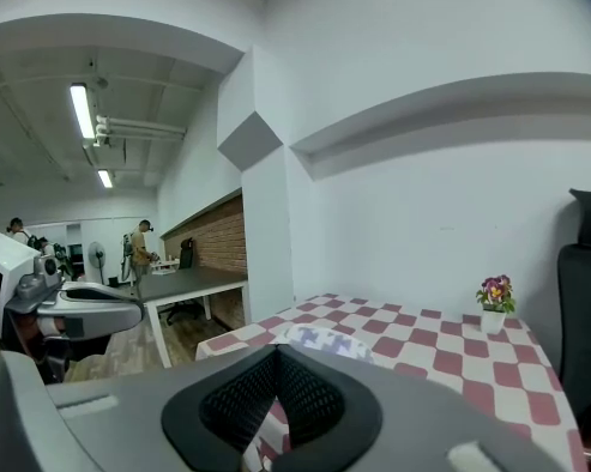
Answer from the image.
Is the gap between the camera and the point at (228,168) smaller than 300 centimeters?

Yes

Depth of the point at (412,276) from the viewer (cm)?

62.3 centimeters

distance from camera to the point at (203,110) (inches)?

72.7 inches

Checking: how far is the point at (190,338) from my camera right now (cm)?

164.2 centimeters

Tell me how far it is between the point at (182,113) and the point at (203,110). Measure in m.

0.991 meters

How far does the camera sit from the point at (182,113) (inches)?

93.0 inches

